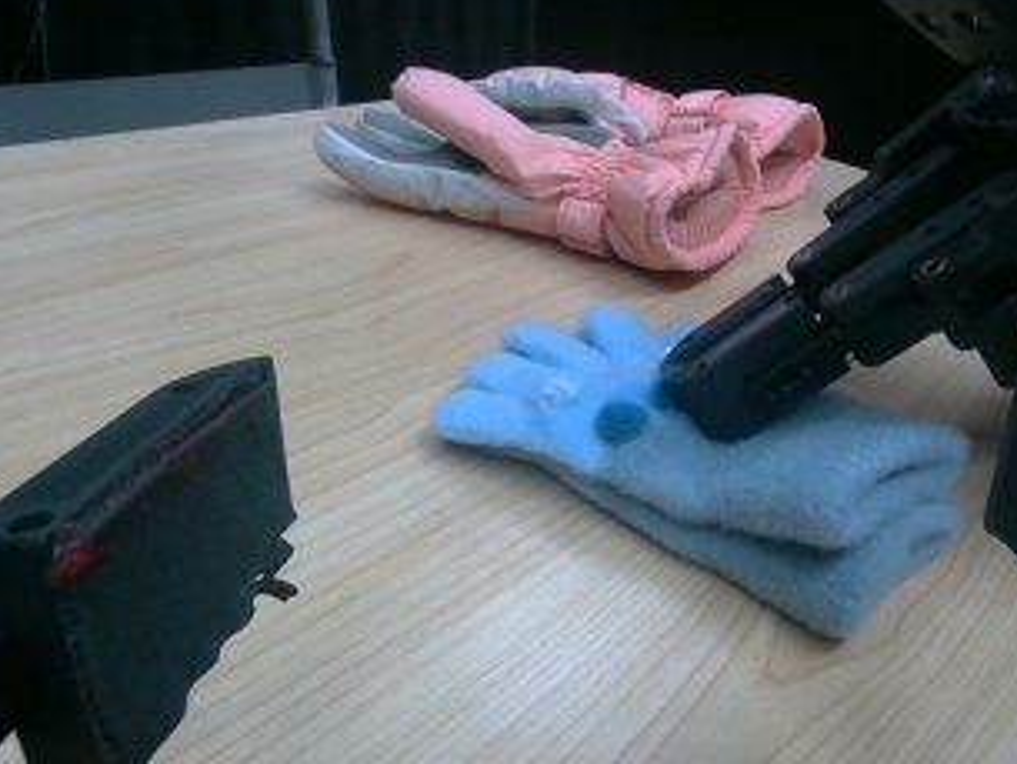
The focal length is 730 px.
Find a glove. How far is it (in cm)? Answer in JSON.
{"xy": [651, 205], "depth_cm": 27.7}
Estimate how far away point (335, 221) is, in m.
0.341
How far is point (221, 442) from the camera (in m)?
0.074
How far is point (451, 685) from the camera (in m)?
0.144
